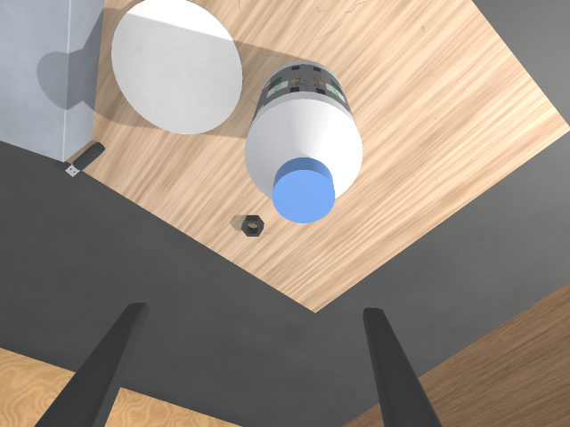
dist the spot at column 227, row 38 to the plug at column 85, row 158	16cm.
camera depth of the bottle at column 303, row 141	18cm.
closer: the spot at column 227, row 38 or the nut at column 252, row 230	The spot at column 227, row 38.
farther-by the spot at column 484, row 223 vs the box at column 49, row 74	11cm.
